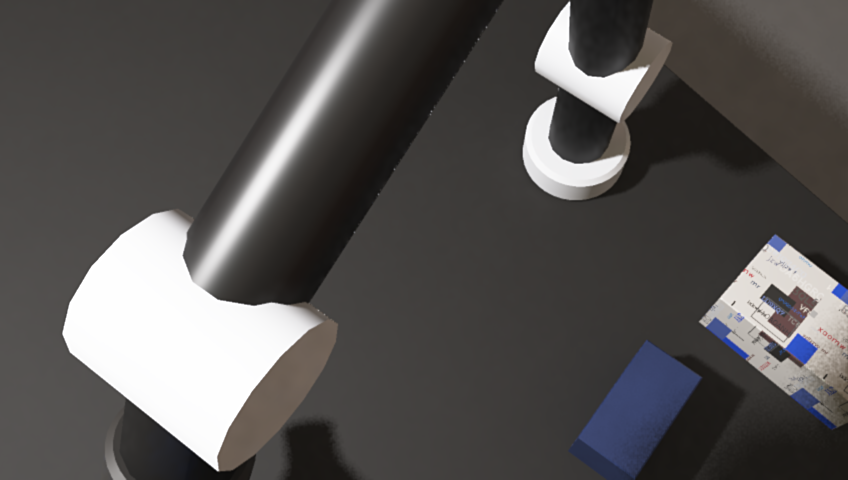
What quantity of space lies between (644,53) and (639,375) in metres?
0.226

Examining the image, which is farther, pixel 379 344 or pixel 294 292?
pixel 379 344

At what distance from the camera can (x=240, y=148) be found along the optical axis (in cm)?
33.2

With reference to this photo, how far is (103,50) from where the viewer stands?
85.8 centimetres

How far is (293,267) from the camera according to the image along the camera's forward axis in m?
0.323

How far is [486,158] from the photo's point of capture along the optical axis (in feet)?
2.677

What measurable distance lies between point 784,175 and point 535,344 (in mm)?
260

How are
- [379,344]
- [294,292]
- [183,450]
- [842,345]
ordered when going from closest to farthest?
1. [294,292]
2. [183,450]
3. [842,345]
4. [379,344]

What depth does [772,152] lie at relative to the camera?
1.858 metres

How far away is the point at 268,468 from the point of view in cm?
72.2

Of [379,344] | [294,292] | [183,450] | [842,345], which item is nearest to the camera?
[294,292]

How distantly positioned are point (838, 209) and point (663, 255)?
118.8 centimetres

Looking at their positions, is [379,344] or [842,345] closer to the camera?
[842,345]

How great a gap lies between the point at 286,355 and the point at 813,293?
1.674 ft

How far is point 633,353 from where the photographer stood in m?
0.752

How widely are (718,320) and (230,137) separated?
1.402ft

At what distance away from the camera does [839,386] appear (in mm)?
680

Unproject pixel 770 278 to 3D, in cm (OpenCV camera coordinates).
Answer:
(25.5, 2.8, 71.0)

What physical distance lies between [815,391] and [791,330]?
0.050 meters

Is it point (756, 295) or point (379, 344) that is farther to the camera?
point (379, 344)

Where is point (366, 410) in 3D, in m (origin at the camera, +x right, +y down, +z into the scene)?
(-0.044, 0.130, 0.737)

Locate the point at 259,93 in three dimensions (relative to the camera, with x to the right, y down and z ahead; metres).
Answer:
(-0.144, -0.128, 0.841)

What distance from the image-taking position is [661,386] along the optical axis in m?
0.685
